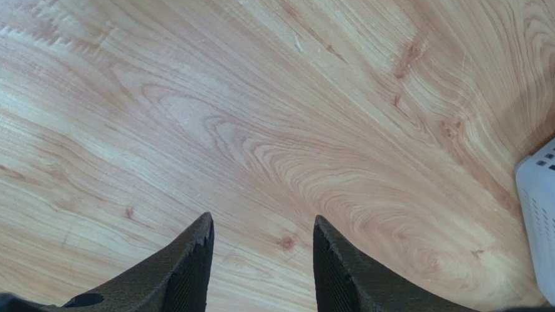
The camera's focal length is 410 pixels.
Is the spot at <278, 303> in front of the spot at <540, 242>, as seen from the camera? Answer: Yes
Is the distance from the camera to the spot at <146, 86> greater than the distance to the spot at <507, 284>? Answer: No
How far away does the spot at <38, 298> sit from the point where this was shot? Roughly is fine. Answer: 261 mm
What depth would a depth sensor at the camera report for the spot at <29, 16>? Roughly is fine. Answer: 191 mm
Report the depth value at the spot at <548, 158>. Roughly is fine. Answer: 389 mm
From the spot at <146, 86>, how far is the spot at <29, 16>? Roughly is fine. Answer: 64 mm
